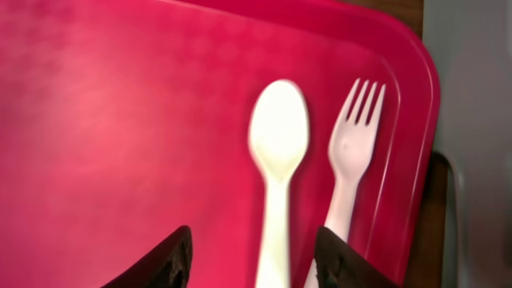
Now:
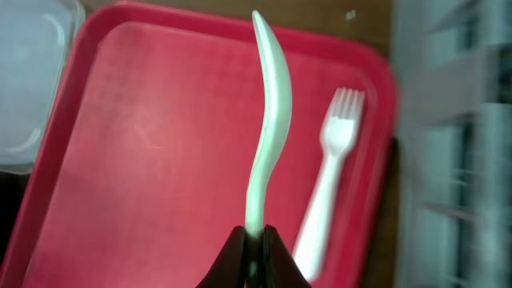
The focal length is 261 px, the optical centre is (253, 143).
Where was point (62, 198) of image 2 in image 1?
out of view
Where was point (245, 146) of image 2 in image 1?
[218, 165]
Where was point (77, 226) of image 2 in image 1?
out of view
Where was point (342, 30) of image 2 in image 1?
out of view
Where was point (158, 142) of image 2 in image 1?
[84, 161]
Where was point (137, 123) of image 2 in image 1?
[50, 131]
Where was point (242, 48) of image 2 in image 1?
[211, 17]
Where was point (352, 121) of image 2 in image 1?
[373, 127]
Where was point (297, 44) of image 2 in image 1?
[292, 13]
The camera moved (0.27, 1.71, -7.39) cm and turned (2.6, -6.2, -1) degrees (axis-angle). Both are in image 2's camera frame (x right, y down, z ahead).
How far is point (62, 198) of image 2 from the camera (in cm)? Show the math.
Same point in image 1: out of view, so can't triangulate
Depth by eye ≈ 24.7 cm
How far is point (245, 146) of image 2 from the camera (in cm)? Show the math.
Same point in image 1: (218, 165)
Lens distortion: small
Corrected for the turn = (218, 165) rotated by (-2.6, 6.2, 1) degrees = (246, 176)
Disparity in y = 176 − 146 = 30 px
Pixels from centre = 176 − 143 = 33 px
Depth = (focal length × move down − pixels from centre × move ahead) / disparity = (261 × 1.71 − 33 × (-7.39)) / 30 = (446.31 − (-243.87)) / 30 = 690.18 / 30 = 23.0 cm
